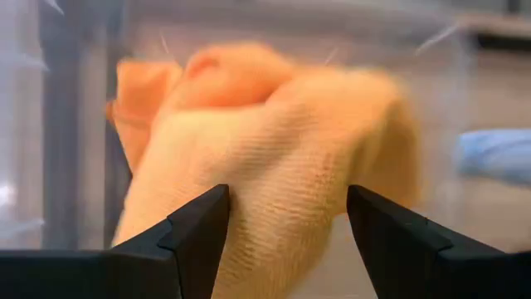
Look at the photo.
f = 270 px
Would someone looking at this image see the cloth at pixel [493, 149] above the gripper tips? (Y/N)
Y.
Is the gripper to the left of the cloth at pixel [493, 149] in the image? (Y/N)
Y
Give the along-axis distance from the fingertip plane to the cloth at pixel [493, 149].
16.3 cm forward.
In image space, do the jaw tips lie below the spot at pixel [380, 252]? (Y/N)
N.
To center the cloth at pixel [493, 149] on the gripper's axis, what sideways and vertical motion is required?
22.2 cm right and 3.6 cm down.
